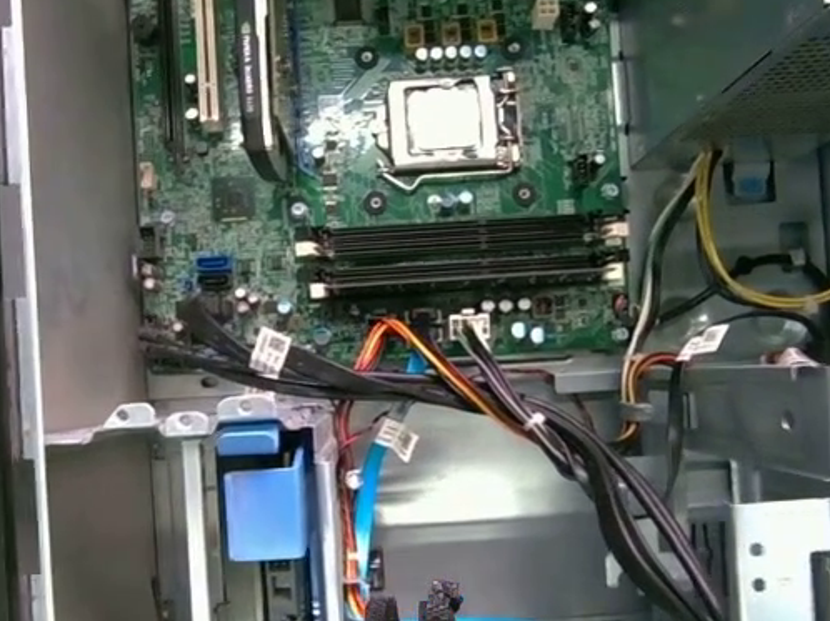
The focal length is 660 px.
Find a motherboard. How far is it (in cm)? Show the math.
Position in the image: (375, 140)
Edge pixels: (138, 163), (618, 154)
Apparent span = sqrt((618 - 138)^2 + (163 - 154)^2) = 480 px
True span ≈ 24.2 cm
Depth = focal length * true span / apparent span = 660 * 24.2 / 480 = 33.3 cm
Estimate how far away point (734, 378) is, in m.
0.235
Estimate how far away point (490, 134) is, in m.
0.327
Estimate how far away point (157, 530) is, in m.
0.341
